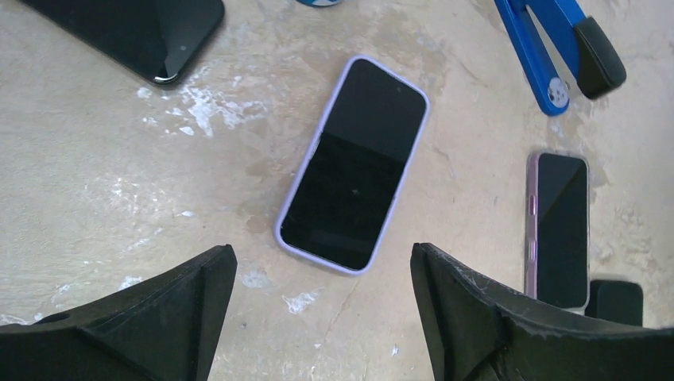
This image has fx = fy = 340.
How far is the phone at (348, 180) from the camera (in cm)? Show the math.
True size ≈ 15.0 cm
Edges: (316, 262), (392, 72)
Size in the image = sqrt((392 - 316)^2 + (262 - 72)^2) = 205 px
Distance = focal length * true size / size in the image = 340 * 15.0 / 205 = 24.9 cm
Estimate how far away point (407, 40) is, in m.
0.276
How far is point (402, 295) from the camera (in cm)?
26.7
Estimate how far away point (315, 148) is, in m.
0.233
